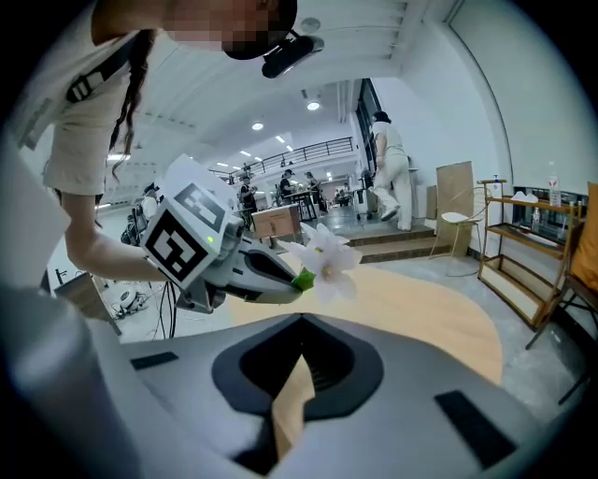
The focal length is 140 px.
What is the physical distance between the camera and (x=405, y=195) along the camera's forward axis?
61.37 inches

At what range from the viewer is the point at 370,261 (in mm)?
1476

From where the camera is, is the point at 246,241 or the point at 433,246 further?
the point at 433,246

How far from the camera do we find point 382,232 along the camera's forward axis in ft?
5.923

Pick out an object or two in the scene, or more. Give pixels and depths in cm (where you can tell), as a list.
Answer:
- tabletop (425, 314): 24.9 cm
- flower (330, 262)

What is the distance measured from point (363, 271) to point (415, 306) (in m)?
0.233

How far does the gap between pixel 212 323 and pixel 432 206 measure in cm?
299.1

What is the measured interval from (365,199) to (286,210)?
1.488m

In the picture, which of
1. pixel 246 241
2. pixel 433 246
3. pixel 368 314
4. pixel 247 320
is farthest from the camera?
pixel 433 246

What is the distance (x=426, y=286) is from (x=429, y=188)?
220.1 cm

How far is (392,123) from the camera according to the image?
2.145m

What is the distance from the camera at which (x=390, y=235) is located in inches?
65.41

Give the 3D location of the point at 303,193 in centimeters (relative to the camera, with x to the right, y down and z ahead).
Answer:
(4.5, -115.4, 329.1)

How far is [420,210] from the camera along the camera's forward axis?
1.805m

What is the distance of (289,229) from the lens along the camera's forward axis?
1903 millimetres

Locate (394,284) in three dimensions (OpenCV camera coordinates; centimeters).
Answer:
(29.1, 13.5, 38.6)

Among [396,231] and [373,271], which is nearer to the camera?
[373,271]

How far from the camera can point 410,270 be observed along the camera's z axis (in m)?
1.147
